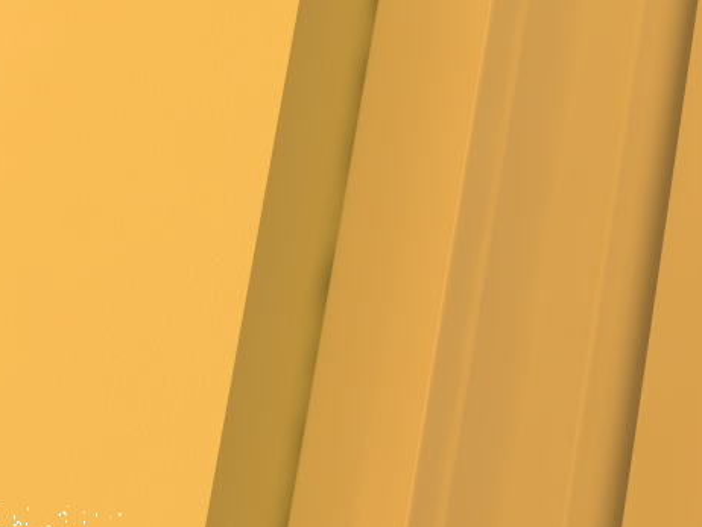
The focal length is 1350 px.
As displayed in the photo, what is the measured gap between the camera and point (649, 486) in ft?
2.29

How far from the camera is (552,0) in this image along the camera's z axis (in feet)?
2.27

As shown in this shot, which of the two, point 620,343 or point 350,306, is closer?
point 350,306

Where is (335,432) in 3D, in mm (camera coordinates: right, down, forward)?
(-8, 82, 660)

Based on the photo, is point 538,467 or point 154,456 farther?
point 538,467

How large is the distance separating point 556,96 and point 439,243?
0.39 ft

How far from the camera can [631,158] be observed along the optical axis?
2.31ft

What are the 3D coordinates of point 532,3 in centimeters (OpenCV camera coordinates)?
(9, -13, 67)

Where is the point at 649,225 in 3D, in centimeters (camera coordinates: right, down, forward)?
(16, -2, 73)

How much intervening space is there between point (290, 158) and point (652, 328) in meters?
0.22

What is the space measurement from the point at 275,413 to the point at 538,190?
0.58 feet

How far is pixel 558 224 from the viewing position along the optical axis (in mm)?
706

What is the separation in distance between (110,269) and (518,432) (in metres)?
0.23

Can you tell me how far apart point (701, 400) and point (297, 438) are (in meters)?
0.21

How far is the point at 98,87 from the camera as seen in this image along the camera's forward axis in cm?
71

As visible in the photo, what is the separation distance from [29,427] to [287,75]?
0.75ft

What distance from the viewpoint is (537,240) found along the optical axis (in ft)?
2.29

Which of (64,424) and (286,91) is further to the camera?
(64,424)

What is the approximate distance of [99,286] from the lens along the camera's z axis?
69 cm

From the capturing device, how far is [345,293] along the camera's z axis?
0.67m

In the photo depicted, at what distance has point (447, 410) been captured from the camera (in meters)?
0.65
